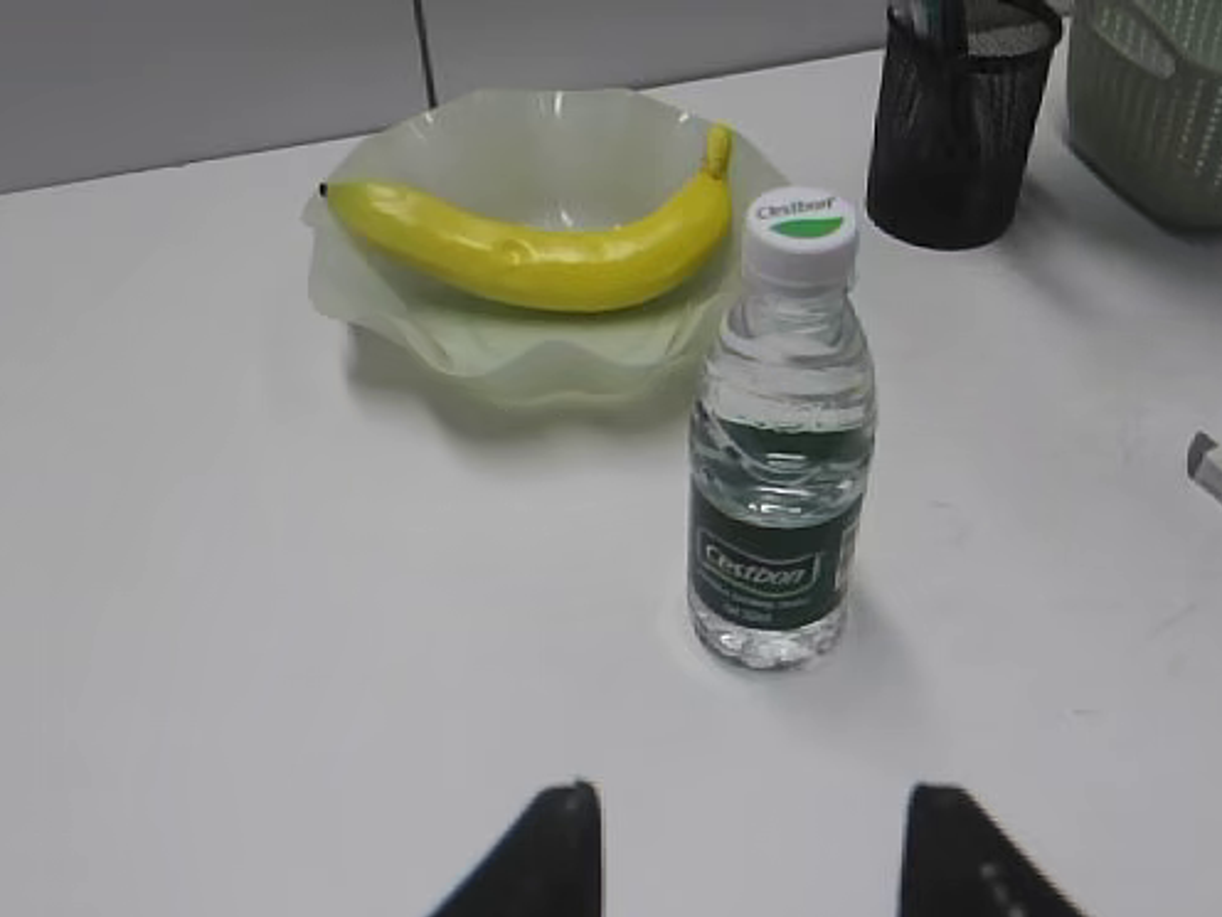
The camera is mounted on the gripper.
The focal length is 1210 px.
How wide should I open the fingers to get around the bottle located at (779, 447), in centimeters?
5.6 centimeters
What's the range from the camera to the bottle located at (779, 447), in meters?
0.355 meters
